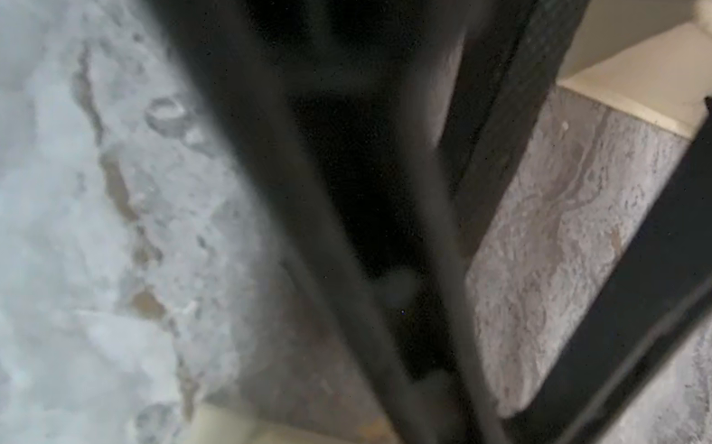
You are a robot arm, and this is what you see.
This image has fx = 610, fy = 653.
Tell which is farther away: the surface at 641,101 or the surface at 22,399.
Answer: The surface at 641,101
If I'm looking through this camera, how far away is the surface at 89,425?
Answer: 88 mm
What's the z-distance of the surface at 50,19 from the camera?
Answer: 94 mm
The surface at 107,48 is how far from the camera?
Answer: 96 mm
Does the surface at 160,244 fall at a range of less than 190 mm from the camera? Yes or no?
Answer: Yes
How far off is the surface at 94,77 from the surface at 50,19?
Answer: 8 mm
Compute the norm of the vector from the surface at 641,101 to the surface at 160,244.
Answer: 112 mm
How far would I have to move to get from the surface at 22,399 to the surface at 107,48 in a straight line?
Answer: 44 mm
